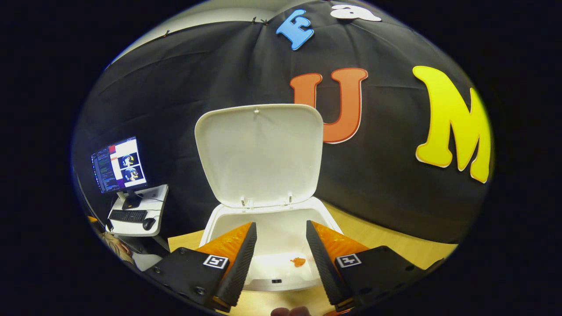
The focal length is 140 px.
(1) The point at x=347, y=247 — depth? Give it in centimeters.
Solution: The depth is 8.6 cm.
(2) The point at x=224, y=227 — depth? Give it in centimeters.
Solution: The depth is 23.6 cm.
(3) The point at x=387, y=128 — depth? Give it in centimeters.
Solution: The depth is 30.5 cm.
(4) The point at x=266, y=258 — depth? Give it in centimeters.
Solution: The depth is 33.6 cm.
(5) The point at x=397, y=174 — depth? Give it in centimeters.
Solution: The depth is 32.6 cm.
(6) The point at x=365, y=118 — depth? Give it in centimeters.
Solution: The depth is 34.4 cm.
